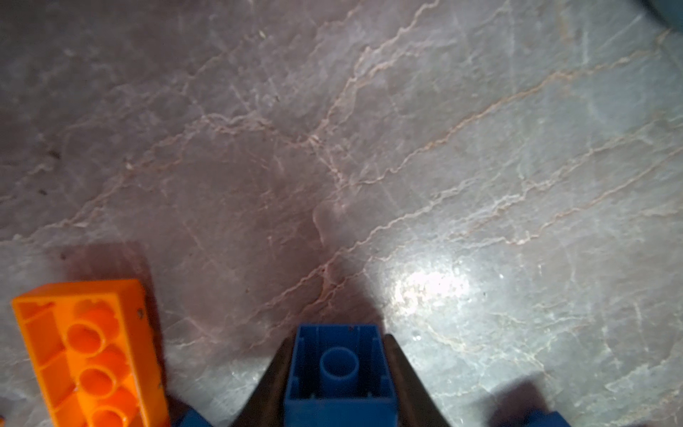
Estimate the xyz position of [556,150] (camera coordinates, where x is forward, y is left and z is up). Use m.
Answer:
(0.086, -0.078, 0.021)

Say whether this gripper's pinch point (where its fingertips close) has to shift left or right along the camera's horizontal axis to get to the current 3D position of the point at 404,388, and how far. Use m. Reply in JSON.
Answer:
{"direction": "right", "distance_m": 0.019}

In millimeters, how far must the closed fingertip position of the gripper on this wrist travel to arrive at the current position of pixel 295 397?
24

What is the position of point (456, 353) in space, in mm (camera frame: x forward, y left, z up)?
(102, -50, -56)

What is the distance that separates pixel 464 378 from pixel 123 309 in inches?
5.24

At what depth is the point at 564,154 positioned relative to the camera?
87 millimetres

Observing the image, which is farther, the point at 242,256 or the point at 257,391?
the point at 242,256

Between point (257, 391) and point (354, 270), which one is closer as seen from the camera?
point (257, 391)

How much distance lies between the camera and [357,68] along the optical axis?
0.255 ft

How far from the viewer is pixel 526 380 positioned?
107 millimetres

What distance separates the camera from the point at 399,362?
7.6cm

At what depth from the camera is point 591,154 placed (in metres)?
0.087

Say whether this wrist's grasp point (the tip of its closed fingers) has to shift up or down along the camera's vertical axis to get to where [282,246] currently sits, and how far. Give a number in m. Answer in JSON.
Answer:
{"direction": "up", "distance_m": 0.039}

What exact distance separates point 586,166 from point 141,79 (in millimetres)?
155

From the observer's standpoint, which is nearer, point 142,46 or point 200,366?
point 142,46

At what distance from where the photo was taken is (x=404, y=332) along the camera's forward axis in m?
0.099

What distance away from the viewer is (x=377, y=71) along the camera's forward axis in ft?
0.256

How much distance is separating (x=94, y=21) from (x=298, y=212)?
3.17 inches

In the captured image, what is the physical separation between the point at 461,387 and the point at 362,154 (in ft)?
0.343

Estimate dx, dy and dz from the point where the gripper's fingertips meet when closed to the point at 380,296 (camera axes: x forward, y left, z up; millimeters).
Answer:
(1, -17, 20)

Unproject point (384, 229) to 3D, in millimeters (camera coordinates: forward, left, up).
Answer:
(89, -17, -6)

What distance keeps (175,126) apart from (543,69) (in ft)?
0.404

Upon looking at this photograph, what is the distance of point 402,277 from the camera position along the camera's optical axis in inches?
3.68

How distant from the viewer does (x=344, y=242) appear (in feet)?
0.294

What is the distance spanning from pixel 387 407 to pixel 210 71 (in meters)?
0.109
